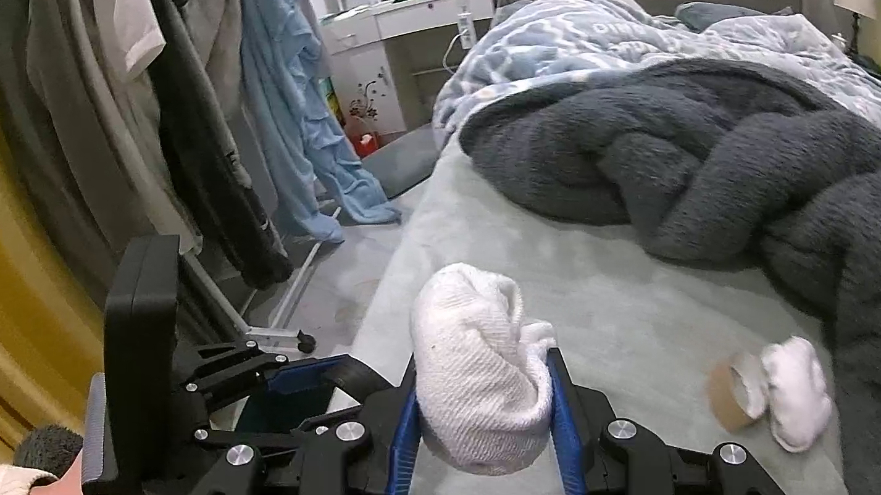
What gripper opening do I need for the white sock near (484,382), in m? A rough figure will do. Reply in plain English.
A gripper closing on the white sock near (484,382) needs an opening of about 0.04m.

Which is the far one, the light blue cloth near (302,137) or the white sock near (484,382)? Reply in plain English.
Measured from the camera, the farther of the light blue cloth near (302,137) and the white sock near (484,382) is the light blue cloth.

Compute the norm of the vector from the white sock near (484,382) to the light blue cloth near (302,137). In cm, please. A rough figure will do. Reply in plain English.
As the crow flies, the white sock near (484,382) to the light blue cloth near (302,137) is 119cm.

